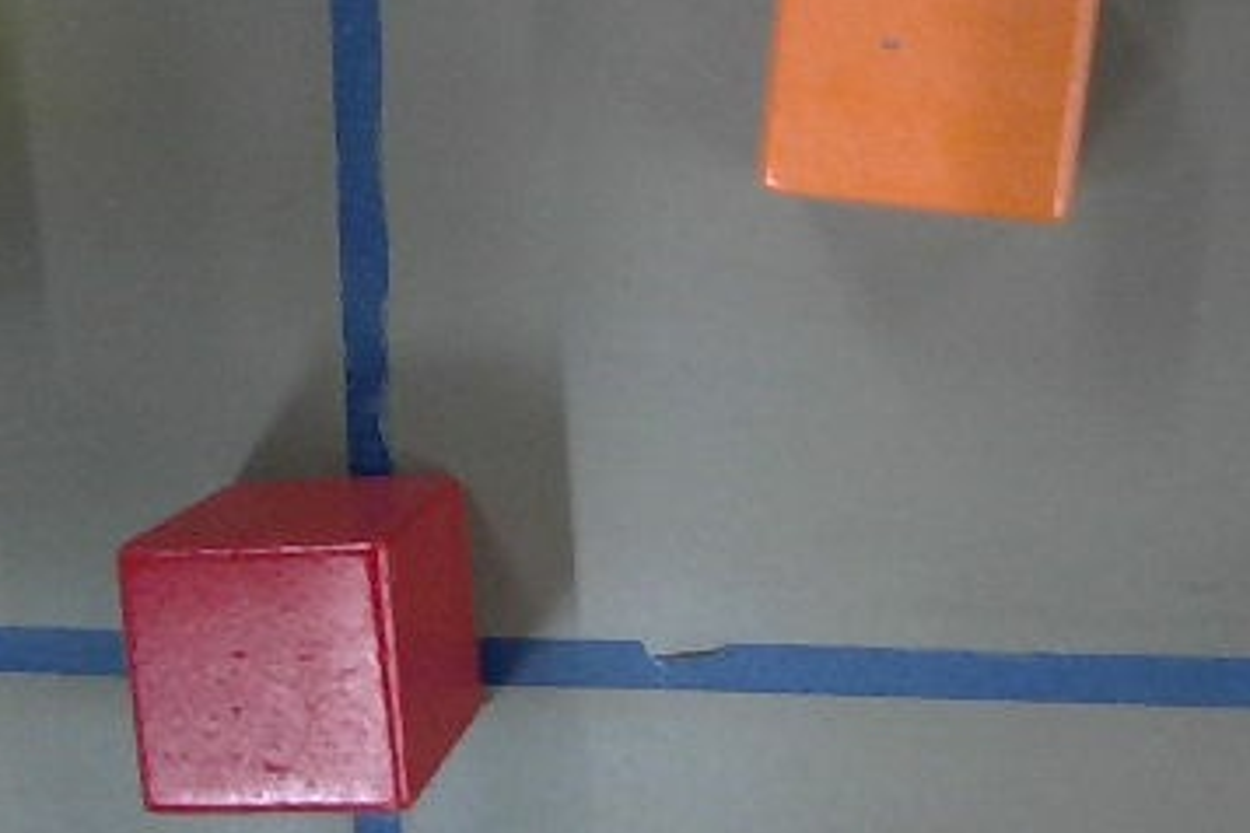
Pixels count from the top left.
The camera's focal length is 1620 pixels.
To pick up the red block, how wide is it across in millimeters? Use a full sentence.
The estimated width of the red block is 64 mm.
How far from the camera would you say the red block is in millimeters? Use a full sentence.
By my estimate, the red block is 277 mm from the camera.
